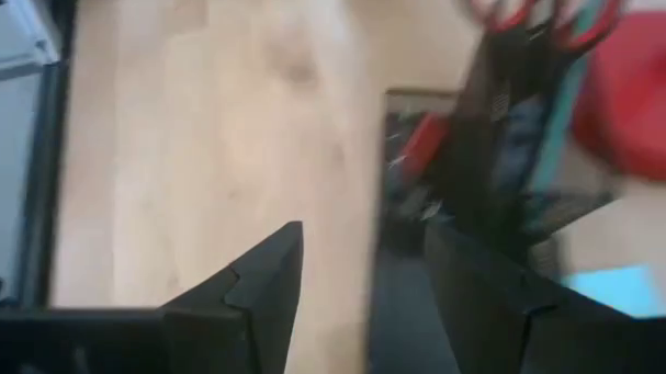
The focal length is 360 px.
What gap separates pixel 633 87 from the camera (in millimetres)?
257

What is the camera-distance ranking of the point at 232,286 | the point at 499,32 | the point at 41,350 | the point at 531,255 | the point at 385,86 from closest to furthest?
1. the point at 41,350
2. the point at 232,286
3. the point at 499,32
4. the point at 531,255
5. the point at 385,86

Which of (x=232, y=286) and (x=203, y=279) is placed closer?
(x=232, y=286)

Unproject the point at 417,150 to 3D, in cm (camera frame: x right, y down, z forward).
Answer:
(6.1, -2.6, 25.8)

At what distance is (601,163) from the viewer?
0.264 metres

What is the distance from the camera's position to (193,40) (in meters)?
0.345

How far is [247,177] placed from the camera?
0.924 ft

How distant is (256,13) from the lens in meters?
0.353

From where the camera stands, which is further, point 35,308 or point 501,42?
point 35,308

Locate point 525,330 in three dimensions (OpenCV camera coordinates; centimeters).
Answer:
(3.4, 2.5, 6.2)

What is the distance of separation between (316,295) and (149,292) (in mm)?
119

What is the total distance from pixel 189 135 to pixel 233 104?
0.045 m

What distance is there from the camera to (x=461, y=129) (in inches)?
9.28

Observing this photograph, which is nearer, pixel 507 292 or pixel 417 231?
pixel 507 292

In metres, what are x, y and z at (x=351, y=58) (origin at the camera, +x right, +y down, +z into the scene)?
(0.017, -0.115, 0.321)

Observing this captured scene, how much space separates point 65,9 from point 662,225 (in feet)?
1.860

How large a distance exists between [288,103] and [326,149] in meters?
0.057

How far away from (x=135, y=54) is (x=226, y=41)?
91mm

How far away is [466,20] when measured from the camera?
1.081ft

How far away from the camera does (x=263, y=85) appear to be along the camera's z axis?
1.039 ft

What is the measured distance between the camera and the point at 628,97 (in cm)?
25.4

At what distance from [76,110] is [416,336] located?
34.7 centimetres

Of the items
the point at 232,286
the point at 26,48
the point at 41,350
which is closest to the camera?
the point at 41,350
